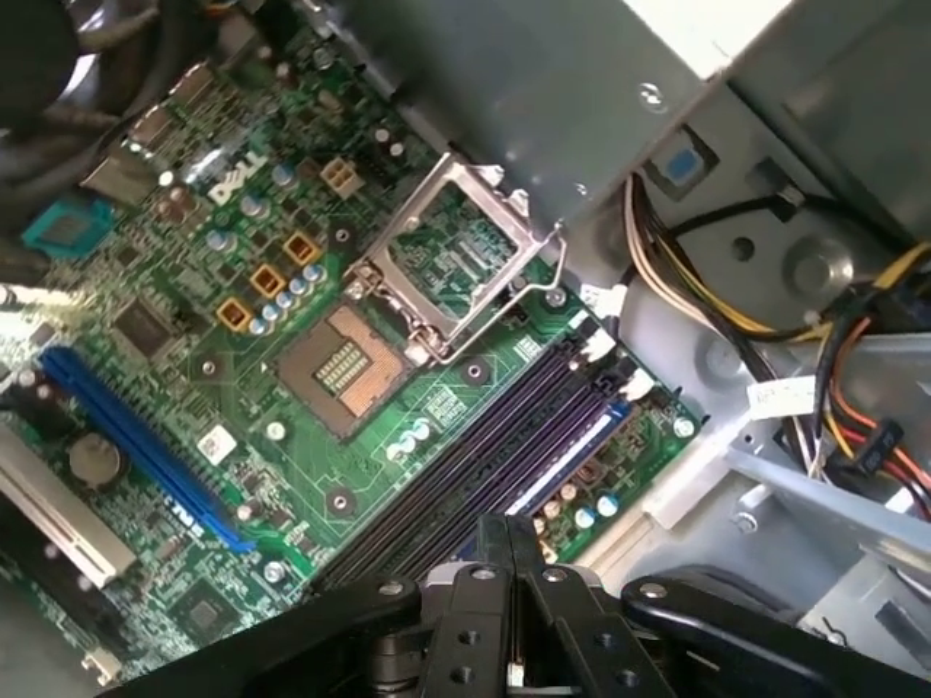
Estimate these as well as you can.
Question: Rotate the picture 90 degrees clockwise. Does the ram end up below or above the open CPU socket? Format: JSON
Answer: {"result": "below"}

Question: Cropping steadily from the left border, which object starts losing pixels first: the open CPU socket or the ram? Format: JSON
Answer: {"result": "the open CPU socket"}

